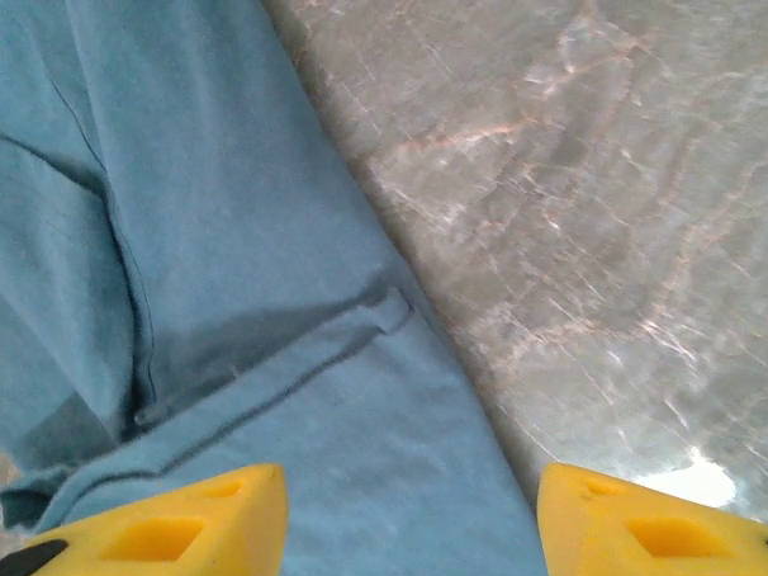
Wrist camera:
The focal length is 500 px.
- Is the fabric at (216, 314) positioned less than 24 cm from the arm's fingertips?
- yes
